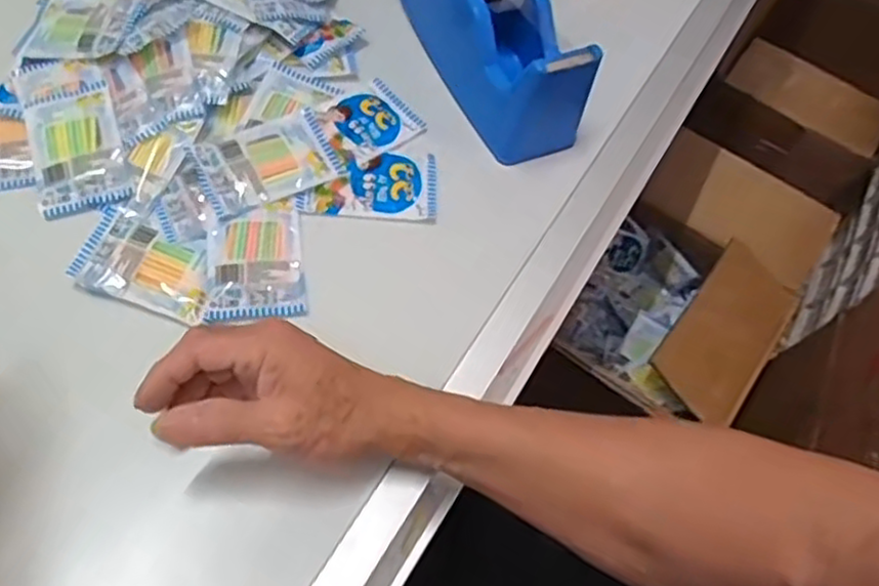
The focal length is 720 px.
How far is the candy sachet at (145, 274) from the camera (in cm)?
48.2
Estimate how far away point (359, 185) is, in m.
0.526
